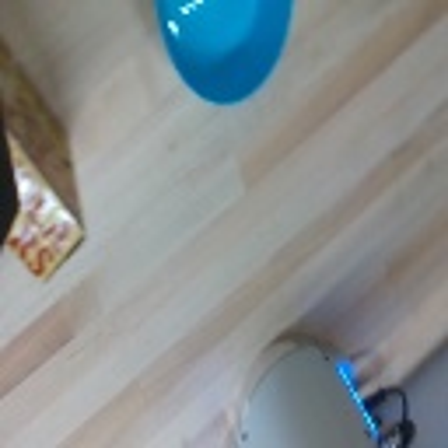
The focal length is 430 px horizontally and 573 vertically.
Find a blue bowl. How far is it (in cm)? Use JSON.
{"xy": [229, 40], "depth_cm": 38.1}
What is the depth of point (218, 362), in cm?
49.1
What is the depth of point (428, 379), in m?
0.602
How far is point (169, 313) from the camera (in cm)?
44.7
